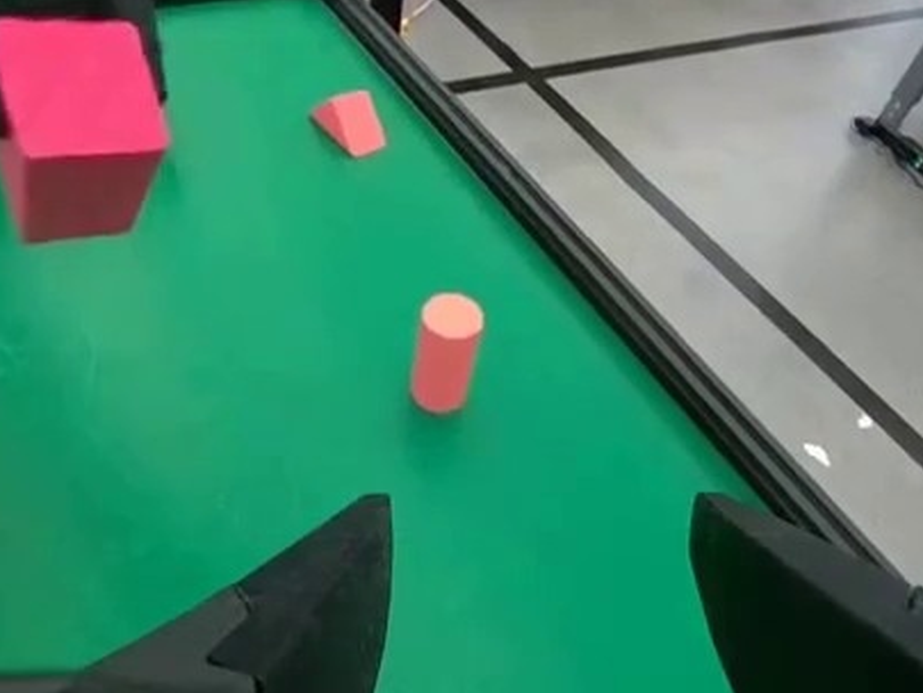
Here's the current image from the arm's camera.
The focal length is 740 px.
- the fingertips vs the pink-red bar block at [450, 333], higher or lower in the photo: lower
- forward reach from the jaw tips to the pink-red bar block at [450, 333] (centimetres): 23.4
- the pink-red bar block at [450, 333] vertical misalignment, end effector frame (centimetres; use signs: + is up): -3.7
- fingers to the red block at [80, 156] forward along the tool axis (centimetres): 6.7
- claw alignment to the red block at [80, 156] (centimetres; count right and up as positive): -9.3, 4.9
